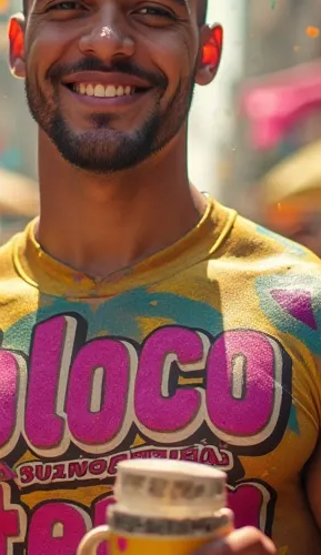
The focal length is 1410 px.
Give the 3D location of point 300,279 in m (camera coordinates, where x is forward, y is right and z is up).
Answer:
(2.41, 0.24, 0.00)

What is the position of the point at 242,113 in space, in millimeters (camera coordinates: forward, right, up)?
(14193, 826, 1648)

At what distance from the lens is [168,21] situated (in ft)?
8.24

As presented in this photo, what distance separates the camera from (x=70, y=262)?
2.59 m

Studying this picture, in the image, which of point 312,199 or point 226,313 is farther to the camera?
point 312,199

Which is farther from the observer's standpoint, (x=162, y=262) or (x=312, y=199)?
(x=312, y=199)

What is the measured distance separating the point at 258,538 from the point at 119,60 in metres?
1.08

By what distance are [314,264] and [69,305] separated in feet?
1.44

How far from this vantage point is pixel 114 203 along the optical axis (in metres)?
2.56

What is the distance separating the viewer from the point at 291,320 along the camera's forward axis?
2.33 m

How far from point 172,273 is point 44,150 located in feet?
1.16

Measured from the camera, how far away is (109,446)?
2.28 metres

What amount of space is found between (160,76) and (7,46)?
0.46 m

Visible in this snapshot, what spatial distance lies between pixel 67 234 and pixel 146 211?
16 centimetres

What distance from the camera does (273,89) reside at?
1484 cm

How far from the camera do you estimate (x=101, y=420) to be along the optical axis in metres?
2.30

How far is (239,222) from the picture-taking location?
8.59 feet

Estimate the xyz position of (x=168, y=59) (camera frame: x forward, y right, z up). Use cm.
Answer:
(247, 1, 38)

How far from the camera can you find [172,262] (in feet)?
8.27

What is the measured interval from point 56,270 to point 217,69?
517 millimetres

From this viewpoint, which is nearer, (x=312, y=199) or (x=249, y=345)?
(x=249, y=345)
